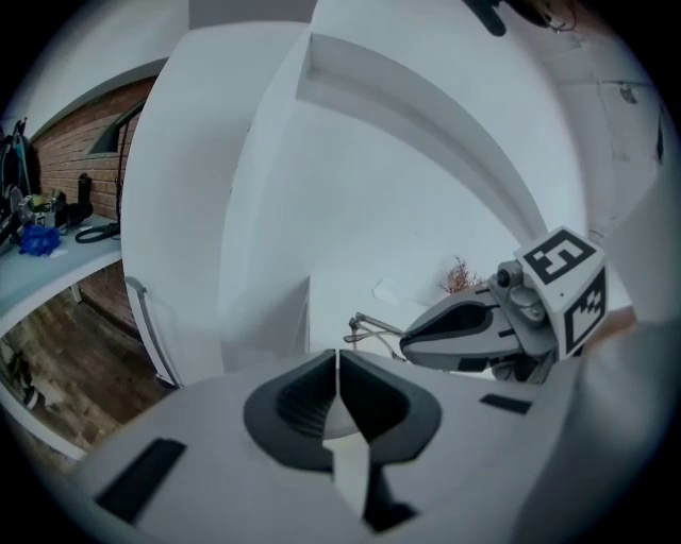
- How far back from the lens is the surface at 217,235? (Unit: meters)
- I'd say 0.312 meters.
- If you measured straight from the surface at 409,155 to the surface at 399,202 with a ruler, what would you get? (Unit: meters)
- That's roughly 0.178 meters.
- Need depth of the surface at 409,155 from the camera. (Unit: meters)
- It's 0.475 meters away.
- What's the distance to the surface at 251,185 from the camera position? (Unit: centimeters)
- It's 36.7 centimeters away.
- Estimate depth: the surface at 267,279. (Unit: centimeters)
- 56.3 centimeters or so.
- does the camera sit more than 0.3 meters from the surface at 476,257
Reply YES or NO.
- YES
